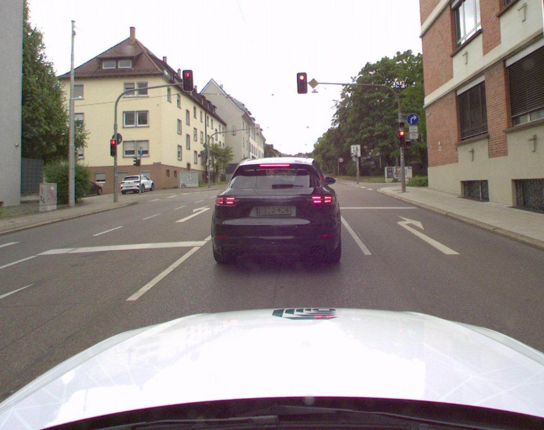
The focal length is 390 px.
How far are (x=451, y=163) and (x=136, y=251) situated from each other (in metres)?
13.6

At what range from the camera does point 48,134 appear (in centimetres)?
2032

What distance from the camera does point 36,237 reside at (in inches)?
414

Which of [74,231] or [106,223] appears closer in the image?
[74,231]

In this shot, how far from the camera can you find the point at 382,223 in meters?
10.0

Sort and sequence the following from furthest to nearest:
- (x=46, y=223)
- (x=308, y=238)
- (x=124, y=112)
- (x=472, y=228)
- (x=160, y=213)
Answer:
1. (x=124, y=112)
2. (x=160, y=213)
3. (x=46, y=223)
4. (x=472, y=228)
5. (x=308, y=238)

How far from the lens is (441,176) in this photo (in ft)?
56.7

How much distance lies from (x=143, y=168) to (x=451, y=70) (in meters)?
30.4

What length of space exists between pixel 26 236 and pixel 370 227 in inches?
350

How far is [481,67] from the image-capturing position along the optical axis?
12.4 m

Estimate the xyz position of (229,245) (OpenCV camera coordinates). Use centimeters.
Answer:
(-58, 40, 562)

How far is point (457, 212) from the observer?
10928 mm

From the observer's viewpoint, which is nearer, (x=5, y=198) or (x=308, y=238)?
(x=308, y=238)

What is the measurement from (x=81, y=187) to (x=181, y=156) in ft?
84.3

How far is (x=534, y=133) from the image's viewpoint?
9935 millimetres

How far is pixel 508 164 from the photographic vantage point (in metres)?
11.4

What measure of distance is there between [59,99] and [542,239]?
913 inches

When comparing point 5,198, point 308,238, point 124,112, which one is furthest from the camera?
point 124,112

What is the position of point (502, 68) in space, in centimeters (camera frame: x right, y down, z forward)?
(732, -455, 1128)

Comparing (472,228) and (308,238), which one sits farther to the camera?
(472,228)

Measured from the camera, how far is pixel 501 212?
10121mm

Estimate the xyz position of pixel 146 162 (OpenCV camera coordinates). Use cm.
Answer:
(-1199, -521, 3809)

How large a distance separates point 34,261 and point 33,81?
1602 centimetres
